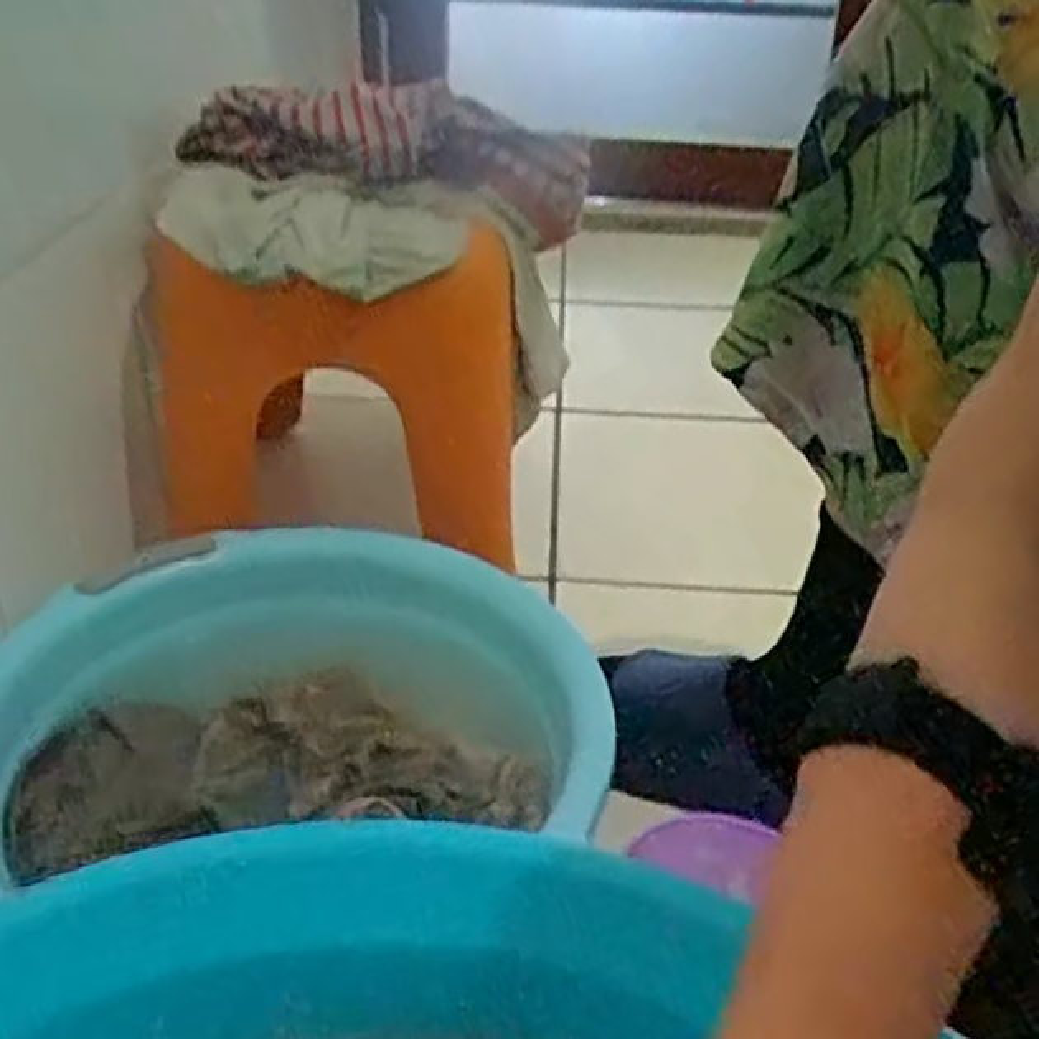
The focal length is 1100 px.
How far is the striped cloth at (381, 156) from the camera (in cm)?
71.5
